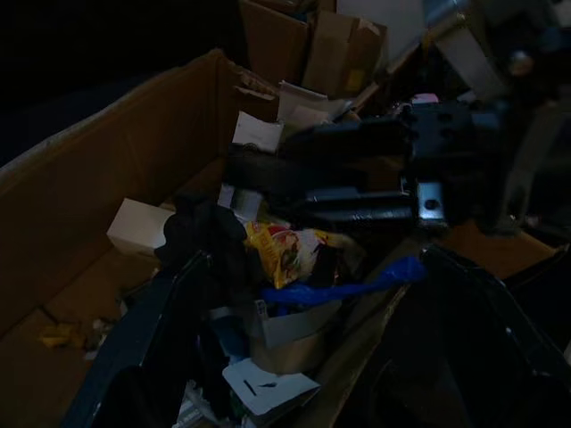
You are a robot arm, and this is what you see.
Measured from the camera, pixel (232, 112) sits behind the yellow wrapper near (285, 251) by 6 centimetres.
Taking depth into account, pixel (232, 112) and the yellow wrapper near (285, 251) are 18 centimetres apart.
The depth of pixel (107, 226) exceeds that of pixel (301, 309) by 6 centimetres.
